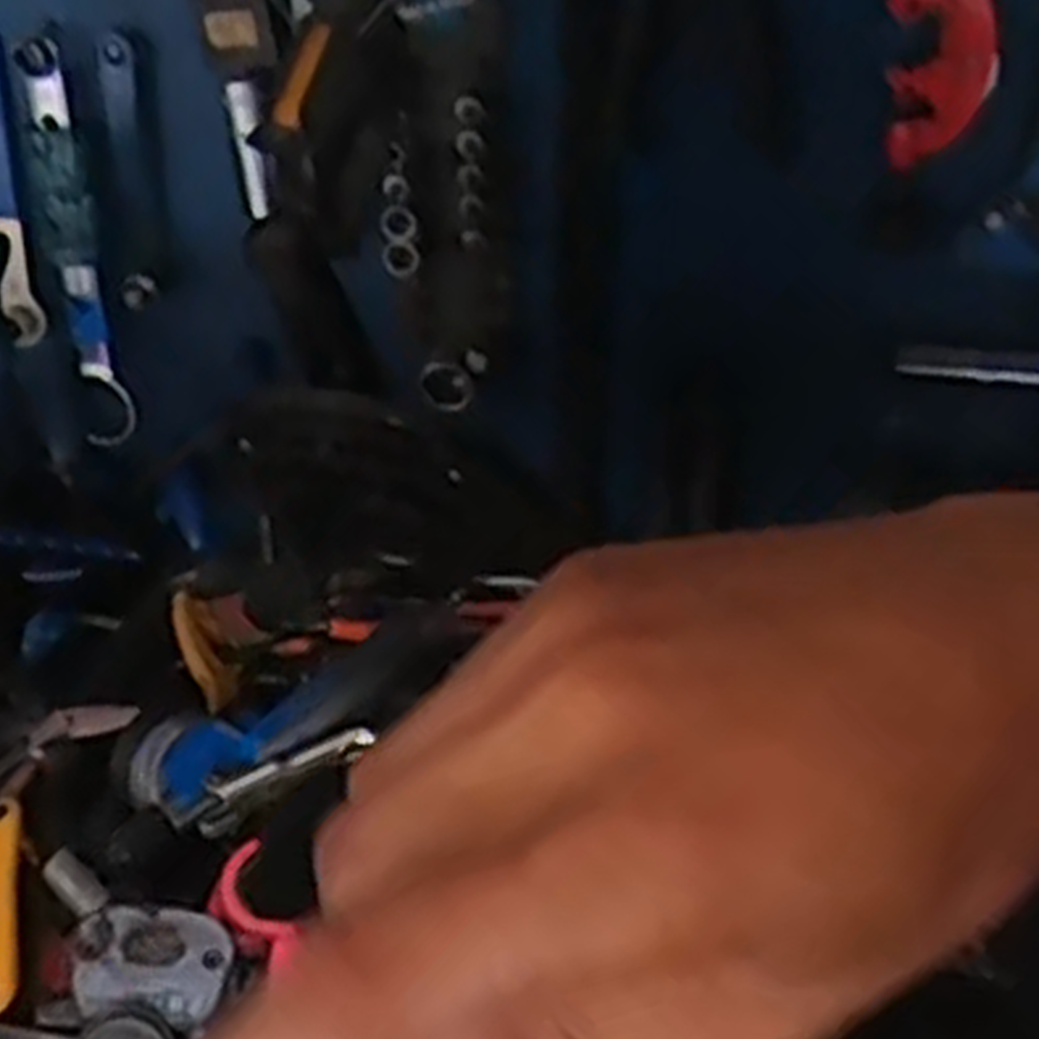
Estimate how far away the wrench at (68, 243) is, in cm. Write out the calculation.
Opposite edges: (32, 36), (115, 451)
Actual span across the line of sight ≈ 26.2 cm
Apparent span = √((115 - 32)² + (451 - 36)²) = 423 px
Focal length ≈ 1500 px
Distance = focal length · actual span / apparent span = 1500 · 26.2 / 423 = 92.9 cm
